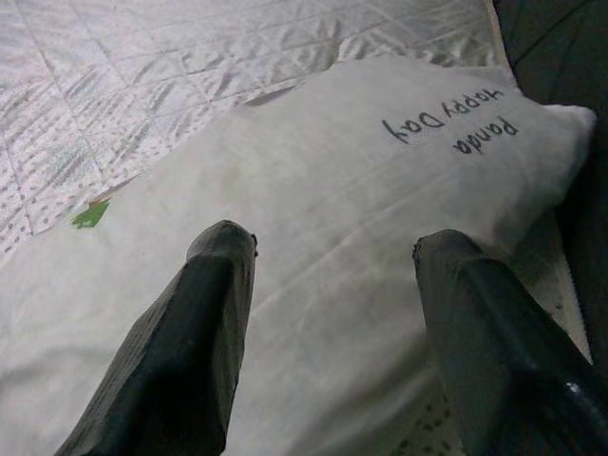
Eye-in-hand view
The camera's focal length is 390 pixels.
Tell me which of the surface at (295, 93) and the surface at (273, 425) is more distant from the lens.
the surface at (295, 93)
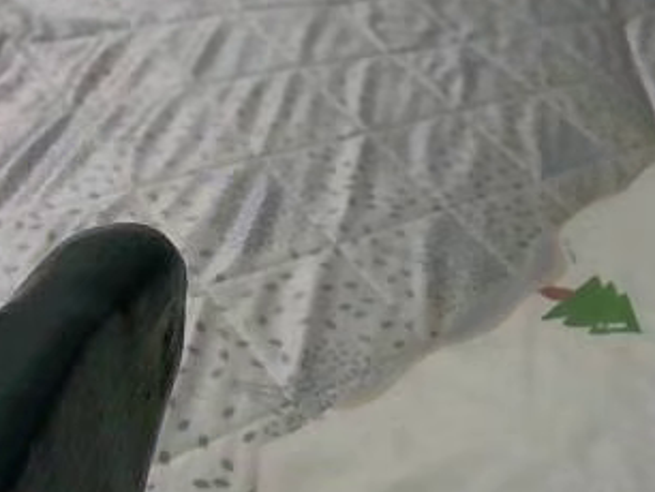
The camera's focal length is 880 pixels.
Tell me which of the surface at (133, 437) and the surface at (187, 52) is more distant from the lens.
the surface at (187, 52)
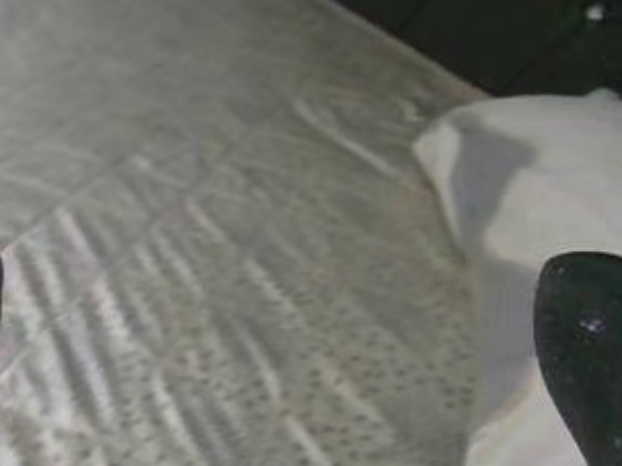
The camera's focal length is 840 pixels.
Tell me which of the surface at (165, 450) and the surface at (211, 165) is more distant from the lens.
the surface at (211, 165)
